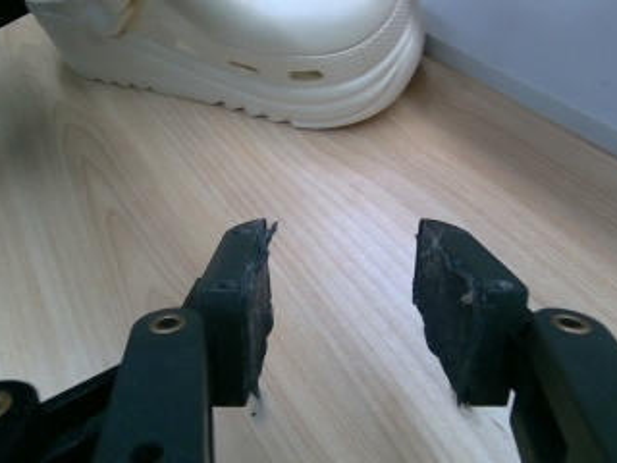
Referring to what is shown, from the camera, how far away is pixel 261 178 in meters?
0.217

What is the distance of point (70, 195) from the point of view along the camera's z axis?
0.237m

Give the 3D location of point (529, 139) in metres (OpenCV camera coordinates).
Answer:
(0.106, -0.044, 0.200)

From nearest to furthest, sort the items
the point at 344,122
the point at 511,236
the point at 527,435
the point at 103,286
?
the point at 527,435 → the point at 511,236 → the point at 103,286 → the point at 344,122

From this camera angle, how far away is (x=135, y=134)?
0.832 ft

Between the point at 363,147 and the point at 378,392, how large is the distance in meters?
0.119

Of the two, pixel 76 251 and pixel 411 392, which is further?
pixel 76 251

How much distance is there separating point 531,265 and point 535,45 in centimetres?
12.6

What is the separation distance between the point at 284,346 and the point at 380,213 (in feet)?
0.242

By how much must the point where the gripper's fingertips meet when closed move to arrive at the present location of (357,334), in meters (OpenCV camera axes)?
(0.010, 0.035, 0.054)

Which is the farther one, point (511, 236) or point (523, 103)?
point (523, 103)

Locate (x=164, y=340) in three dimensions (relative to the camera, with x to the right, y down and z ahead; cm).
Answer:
(-2.3, 1.7, 6.6)

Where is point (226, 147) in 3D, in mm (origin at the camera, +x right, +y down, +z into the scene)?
(-46, -47, 233)

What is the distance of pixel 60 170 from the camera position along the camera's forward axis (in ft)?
0.817

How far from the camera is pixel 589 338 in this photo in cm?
6.5

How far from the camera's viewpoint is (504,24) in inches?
9.19

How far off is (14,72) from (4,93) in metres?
0.024

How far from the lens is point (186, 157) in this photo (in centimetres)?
23.5

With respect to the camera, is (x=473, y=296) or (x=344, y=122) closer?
(x=473, y=296)

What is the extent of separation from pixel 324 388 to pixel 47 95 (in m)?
0.280

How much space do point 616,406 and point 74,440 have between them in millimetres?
74

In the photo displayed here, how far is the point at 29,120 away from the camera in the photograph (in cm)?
28.1

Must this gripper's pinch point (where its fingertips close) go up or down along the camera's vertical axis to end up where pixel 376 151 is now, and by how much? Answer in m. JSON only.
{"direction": "up", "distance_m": 0.047}

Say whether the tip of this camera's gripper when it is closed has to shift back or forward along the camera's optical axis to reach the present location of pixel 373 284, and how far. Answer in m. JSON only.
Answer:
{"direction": "forward", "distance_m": 0.064}

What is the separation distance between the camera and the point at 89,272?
0.206 m

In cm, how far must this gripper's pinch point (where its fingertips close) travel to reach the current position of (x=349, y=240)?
7.7

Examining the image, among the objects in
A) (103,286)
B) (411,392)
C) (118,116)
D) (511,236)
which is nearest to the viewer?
(411,392)
